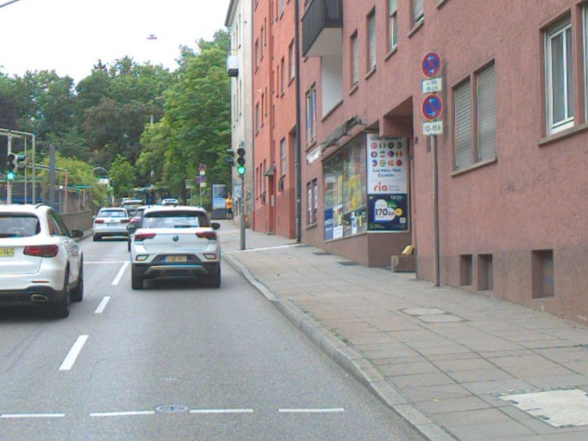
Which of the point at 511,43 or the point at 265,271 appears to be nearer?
the point at 511,43

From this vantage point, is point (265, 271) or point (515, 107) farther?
point (265, 271)

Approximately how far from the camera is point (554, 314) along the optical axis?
1355cm

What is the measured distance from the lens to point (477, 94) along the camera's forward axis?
55.1ft

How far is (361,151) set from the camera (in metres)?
26.1

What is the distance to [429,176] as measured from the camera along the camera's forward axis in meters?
19.8

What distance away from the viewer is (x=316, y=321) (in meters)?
14.3

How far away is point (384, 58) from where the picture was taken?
2347 centimetres

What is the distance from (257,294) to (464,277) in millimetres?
4103

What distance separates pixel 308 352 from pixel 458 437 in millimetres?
4769

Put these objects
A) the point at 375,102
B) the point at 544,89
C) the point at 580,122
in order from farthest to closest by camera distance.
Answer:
the point at 375,102 > the point at 544,89 > the point at 580,122

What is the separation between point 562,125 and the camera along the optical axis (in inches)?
537

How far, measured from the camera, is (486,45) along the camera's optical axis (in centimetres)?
1625

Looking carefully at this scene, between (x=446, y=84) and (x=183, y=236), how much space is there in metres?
5.70

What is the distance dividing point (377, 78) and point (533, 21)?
392 inches

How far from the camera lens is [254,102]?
54443mm

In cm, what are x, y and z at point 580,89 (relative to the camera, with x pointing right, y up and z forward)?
(320, 140, 1270)

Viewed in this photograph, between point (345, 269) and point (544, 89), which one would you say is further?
point (345, 269)

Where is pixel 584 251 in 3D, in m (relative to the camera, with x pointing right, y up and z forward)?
(3.23, -0.33, 12.67)

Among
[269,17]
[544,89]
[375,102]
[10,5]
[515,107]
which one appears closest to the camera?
[544,89]

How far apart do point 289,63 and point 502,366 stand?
1214 inches

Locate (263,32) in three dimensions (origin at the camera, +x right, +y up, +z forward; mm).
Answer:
(-1396, 8168, 50753)

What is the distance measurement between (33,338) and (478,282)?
664 cm
